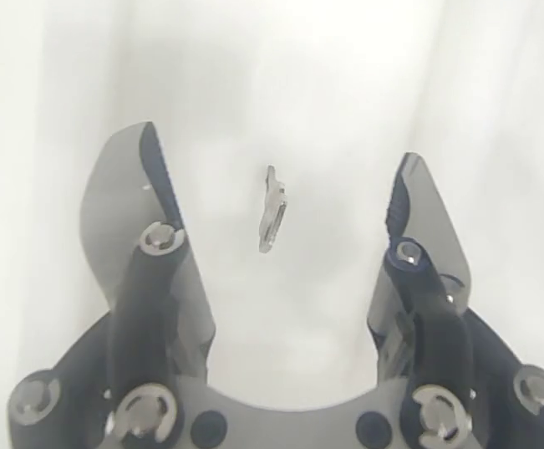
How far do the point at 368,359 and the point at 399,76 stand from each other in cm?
14.7

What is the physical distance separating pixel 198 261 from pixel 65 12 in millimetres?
114

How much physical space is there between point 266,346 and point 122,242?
5.22 inches

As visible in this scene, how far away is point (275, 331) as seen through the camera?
0.211 metres

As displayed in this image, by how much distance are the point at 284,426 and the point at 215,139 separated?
12.7 cm

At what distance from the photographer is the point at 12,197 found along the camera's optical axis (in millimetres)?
177

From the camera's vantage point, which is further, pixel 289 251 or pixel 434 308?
pixel 289 251

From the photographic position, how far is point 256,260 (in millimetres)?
194

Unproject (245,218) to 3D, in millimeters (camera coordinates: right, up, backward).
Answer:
(-12, 3, -186)

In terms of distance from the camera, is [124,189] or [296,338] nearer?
[124,189]

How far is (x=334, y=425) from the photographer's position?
2.61 inches

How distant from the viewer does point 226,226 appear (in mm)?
186

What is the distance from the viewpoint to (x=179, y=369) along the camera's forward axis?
0.077 metres

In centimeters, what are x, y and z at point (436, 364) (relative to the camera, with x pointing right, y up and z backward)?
(2.9, -2.5, -7.4)

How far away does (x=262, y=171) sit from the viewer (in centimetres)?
17.8

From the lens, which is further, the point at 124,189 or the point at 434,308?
the point at 124,189

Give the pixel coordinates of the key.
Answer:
[272, 210]

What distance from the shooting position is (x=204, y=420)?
0.069 meters
